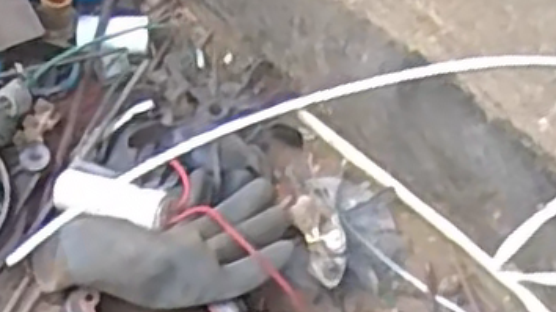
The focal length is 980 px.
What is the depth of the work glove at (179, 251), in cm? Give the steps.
Edges: (37, 283), (291, 227)
Real size ≈ 18.8 cm
Size in the image = √((291 − 37)² + (283 − 227)²) = 260 px
Depth = focal length × real size ÷ size in the image = 980 × 18.8 ÷ 260 = 70.9 cm
